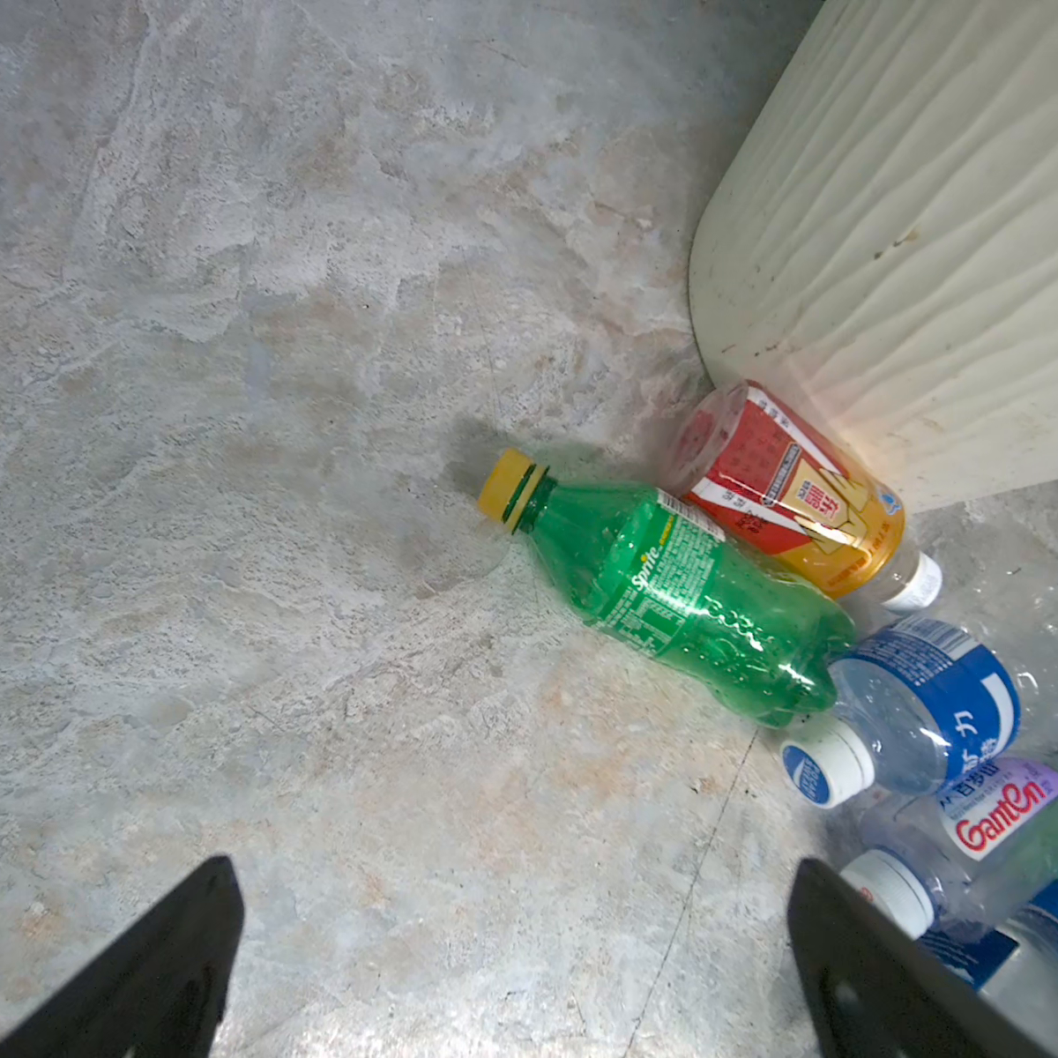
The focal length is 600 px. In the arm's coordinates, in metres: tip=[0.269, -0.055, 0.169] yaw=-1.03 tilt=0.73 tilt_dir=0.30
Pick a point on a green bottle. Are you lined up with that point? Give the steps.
Green bottle: pixel (646, 567)
Where the gripper would land, going straight down: (427, 773)
Gap right in the image ≈ 0.077 m
Gap up in the image ≈ 0.074 m
Image right, in the arm's axes = (cos(yaw), sin(yaw)) = (cos(-1.03), sin(-1.03)) = (0.515, -0.857)
Image up, in the arm's axes = (-sin(yaw), cos(yaw)) = (0.857, 0.515)
Move = gap right · image right + gap up · image up = 0.077 · (0.515, -0.857) + 0.074 · (0.857, 0.515) = (0.103, -0.028) m
Target = tip + move = (0.269, -0.055) + (0.103, -0.028) = (0.372, -0.083) m
Distance to move = √(0.103² + (-0.028)²) = 0.107 m
Lined up (within 0.02 m)? 0.107 ≥ 0.02, so no
